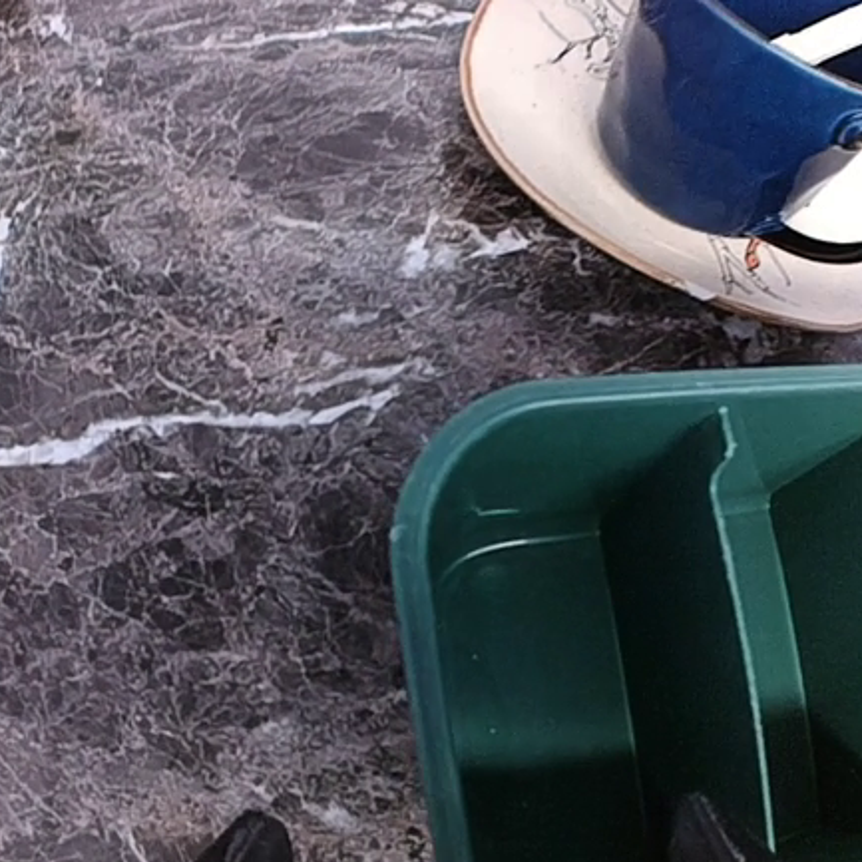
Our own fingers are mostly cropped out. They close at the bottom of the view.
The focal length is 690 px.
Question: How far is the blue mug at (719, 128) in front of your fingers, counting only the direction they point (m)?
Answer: 0.133 metres.

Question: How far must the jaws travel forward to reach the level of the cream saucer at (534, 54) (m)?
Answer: 0.213 metres.

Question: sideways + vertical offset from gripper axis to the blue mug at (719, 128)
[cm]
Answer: Right: 7.0 centimetres / up: 10.8 centimetres.

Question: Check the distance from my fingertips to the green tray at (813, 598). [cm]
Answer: 13.7 centimetres.

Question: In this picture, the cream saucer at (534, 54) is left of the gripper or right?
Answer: Right.

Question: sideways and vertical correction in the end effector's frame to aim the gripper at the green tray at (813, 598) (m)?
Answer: Right: 0.100 metres / down: 0.021 metres.

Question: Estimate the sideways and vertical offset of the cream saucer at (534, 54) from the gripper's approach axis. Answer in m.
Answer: Right: 0.024 metres / up: 0.142 metres.

